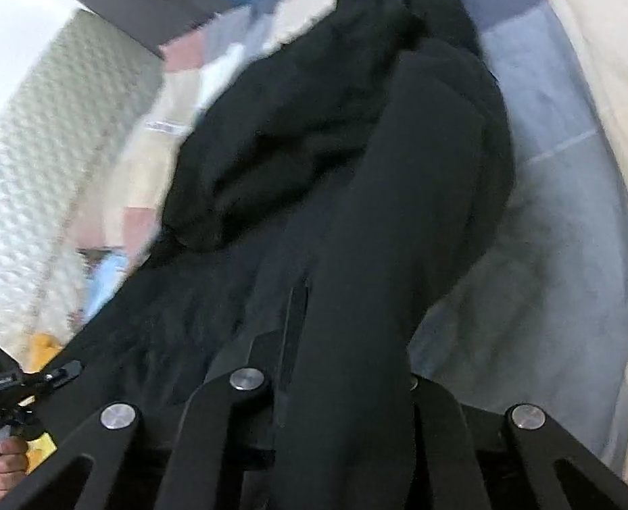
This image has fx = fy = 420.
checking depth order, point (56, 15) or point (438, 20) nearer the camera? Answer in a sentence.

Point (438, 20) is closest.

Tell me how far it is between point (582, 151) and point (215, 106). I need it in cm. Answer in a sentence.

I get 42.2 cm.

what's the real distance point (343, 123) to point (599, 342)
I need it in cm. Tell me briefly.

Roughly 29.7 cm.

